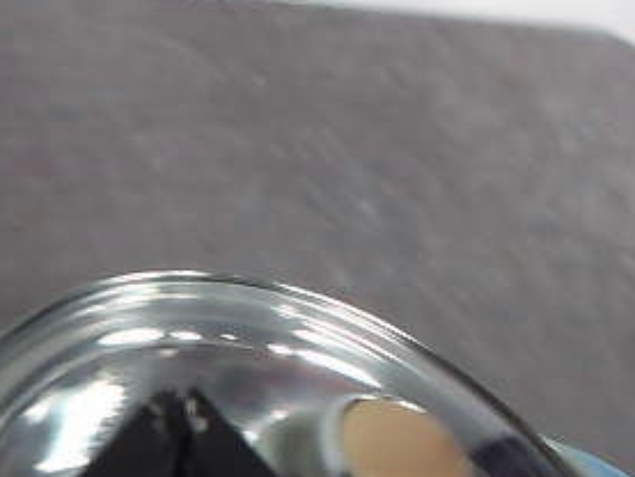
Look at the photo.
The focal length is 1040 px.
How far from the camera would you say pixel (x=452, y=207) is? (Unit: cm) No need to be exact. 79 centimetres
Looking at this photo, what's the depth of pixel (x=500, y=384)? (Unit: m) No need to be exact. 0.65 metres
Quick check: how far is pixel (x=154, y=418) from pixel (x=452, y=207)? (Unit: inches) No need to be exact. 27 inches
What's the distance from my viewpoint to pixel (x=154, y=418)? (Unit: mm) 120 millimetres
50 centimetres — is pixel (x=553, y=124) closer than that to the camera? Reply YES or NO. NO
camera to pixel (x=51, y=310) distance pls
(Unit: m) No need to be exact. 0.34 metres
